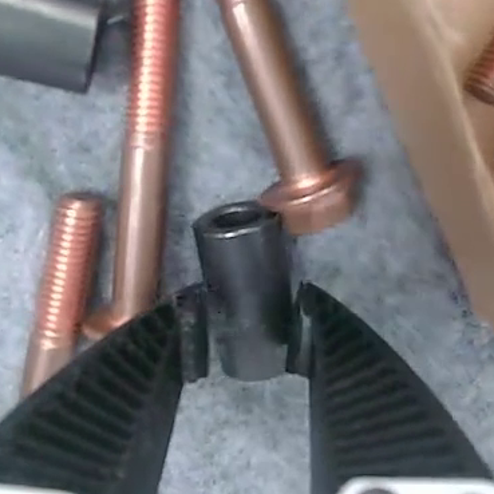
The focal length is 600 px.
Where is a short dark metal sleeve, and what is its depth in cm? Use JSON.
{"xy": [242, 249], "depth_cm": 11.4}
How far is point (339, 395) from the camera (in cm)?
9.6
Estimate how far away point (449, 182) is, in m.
0.118
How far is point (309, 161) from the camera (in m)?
0.120
